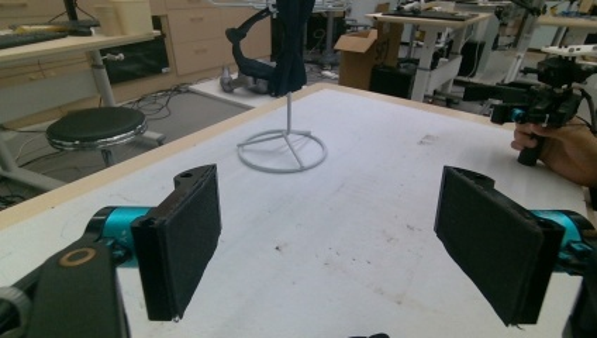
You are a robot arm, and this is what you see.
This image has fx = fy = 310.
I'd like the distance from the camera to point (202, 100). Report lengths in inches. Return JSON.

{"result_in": 98.0}

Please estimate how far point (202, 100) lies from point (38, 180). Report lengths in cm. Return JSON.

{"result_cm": 132.2}

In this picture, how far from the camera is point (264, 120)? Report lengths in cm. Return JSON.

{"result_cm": 57.9}

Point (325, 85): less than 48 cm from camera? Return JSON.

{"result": false}

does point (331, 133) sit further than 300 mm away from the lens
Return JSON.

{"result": true}

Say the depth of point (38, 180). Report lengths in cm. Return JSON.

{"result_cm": 138.8}

